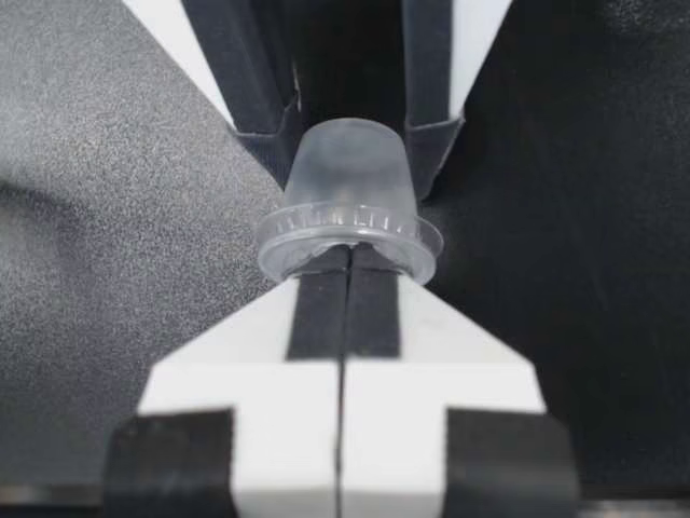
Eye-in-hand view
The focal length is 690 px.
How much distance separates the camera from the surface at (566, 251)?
17.2 centimeters

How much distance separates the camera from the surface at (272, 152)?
15.5 centimeters

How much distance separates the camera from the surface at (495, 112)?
17.9 centimeters

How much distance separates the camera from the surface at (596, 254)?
17.0 centimeters

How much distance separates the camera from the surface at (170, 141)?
20.7 centimeters

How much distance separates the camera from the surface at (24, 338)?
22.1 centimeters

